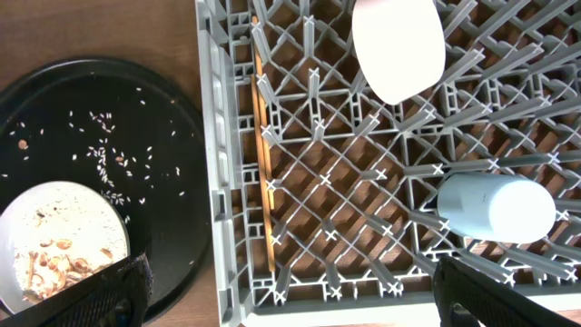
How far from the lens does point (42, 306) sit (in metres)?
0.061

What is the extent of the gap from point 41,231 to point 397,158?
47.0cm

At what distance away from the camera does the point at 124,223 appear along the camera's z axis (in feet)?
1.268

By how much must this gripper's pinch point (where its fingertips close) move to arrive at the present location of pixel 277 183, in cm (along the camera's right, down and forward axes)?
(-1.3, -0.9, 26.6)

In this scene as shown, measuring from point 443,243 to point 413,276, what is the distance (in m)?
0.053

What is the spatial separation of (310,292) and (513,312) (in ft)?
1.081

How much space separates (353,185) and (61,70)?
420 millimetres

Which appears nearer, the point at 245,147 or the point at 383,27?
the point at 383,27

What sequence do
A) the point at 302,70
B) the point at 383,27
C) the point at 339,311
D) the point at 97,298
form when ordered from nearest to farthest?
1. the point at 97,298
2. the point at 383,27
3. the point at 339,311
4. the point at 302,70

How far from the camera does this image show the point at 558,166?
1.134 feet

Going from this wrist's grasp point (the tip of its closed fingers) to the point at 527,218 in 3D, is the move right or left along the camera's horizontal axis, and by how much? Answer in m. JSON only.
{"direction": "right", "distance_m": 0.210}

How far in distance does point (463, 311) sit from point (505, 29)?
415 millimetres

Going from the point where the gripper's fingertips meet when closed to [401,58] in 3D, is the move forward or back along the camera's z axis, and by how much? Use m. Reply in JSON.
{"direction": "forward", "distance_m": 0.182}

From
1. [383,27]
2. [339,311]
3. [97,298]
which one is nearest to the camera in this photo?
[97,298]

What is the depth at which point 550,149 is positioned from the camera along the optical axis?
35.3cm

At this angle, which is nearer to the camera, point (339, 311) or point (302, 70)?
point (339, 311)

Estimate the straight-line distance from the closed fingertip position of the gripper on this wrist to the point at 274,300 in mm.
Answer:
297

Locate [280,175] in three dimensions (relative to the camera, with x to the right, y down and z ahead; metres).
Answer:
(-0.009, 0.016, 0.368)

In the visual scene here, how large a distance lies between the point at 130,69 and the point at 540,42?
52.0cm

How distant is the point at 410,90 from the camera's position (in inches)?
11.75

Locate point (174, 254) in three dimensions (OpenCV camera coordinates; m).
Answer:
(-0.147, 0.120, 0.382)

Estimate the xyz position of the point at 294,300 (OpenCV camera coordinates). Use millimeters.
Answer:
(8, 171, 365)

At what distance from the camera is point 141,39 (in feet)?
1.337

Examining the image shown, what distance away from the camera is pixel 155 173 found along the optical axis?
38.8 cm

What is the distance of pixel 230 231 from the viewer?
0.973 ft

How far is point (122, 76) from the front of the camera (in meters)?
0.398
